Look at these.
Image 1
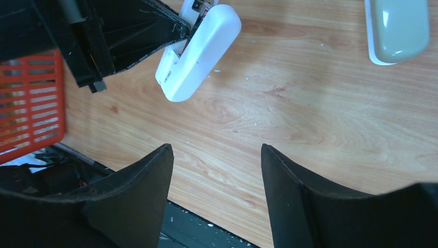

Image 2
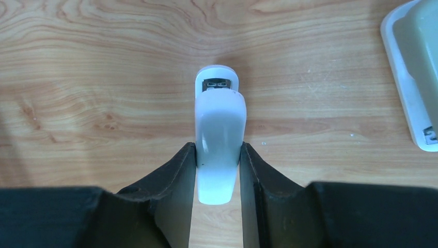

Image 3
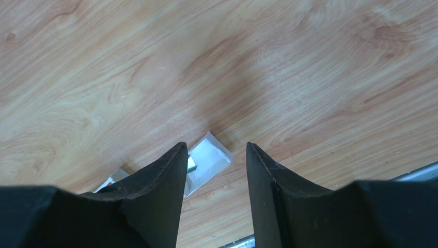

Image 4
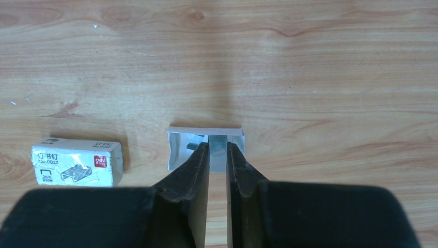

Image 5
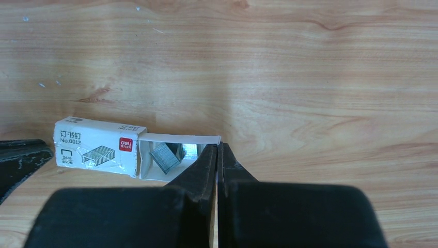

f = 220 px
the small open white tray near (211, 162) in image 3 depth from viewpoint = 17.9 cm
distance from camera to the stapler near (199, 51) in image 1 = 18.2 cm
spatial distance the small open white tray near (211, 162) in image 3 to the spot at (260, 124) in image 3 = 5.0 cm
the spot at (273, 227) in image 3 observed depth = 7.4 cm
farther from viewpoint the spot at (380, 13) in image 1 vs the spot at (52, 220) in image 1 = the spot at (380, 13) in image 1
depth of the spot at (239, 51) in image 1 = 25.0 cm
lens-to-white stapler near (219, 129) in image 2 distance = 12.0 cm
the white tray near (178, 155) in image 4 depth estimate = 16.8 cm
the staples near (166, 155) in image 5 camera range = 14.6 cm
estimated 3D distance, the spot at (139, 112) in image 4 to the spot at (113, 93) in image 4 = 2.2 cm
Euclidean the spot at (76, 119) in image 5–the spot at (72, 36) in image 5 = 5.4 cm
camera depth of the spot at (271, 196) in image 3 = 7.4 cm
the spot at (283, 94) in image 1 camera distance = 23.9 cm
